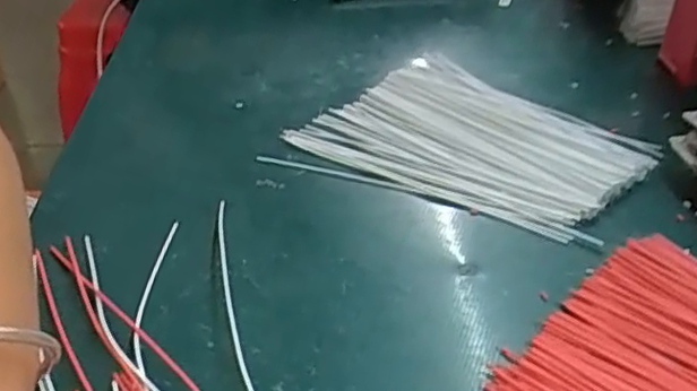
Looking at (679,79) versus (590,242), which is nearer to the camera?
(590,242)

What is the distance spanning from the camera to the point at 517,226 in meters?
0.320

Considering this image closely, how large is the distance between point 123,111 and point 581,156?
0.236 metres

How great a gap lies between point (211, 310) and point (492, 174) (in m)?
0.151

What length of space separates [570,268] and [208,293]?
142 millimetres

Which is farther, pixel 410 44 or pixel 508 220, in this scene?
pixel 410 44

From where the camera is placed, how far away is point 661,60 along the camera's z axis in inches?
17.17

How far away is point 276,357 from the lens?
0.810ft

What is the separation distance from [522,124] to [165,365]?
0.724 ft

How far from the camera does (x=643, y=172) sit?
343mm

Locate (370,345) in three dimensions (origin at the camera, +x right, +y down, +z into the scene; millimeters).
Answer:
(8, 52, 252)

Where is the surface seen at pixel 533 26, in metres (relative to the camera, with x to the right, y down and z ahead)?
(0.126, -0.115, 0.495)

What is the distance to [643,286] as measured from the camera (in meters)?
0.271

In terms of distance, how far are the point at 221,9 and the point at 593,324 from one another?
410mm

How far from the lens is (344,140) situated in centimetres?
36.8

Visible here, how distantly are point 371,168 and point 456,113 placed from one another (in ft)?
0.218

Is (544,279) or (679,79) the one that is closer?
(544,279)

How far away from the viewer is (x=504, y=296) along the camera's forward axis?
27.7 cm

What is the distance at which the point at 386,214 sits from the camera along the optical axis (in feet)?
1.049

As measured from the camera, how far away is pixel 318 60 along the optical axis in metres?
0.442

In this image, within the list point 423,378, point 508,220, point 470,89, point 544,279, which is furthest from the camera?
point 470,89

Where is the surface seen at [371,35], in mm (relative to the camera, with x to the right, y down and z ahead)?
(15, -106, 483)

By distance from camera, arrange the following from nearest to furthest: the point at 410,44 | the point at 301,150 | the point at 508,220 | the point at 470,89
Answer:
the point at 508,220, the point at 301,150, the point at 470,89, the point at 410,44
